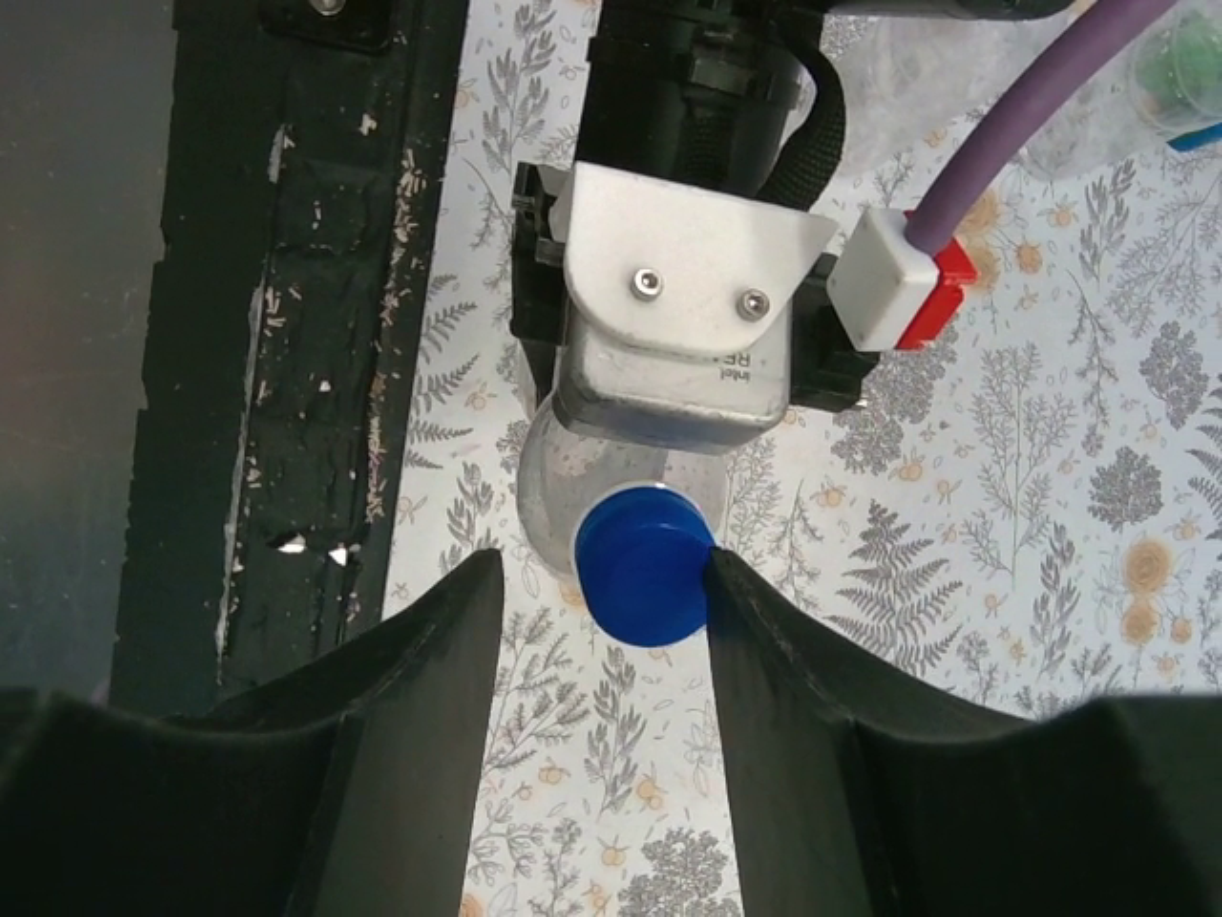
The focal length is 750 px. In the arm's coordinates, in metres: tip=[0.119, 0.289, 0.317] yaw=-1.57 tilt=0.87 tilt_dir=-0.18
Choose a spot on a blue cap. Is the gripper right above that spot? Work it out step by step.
Blue cap: at (646, 543)
Spot straight below the gripper: (603, 562)
Error right in the picture ≈ 0.008 m
Error up in the picture ≈ 0.004 m
Picture right, in the arm's axes = (cos(yaw), sin(yaw)) = (cos(-1.57), sin(-1.57)) = (0.001, -1.000)
Picture up, in the arm's axes = (-sin(yaw), cos(yaw)) = (1.000, 0.001)
Move = error right × picture right + error up × picture up = 0.008 × (0.001, -1.000) + 0.004 × (1.000, 0.001) = (0.004, -0.008) m
New position = tip + move = (0.119, 0.289) + (0.004, -0.008) = (0.123, 0.281) m
Distance to move = √(0.004² + (-0.008)²) = 0.009 m
Lined up (within 0.02 m)? 0.009 < 0.02, so yes
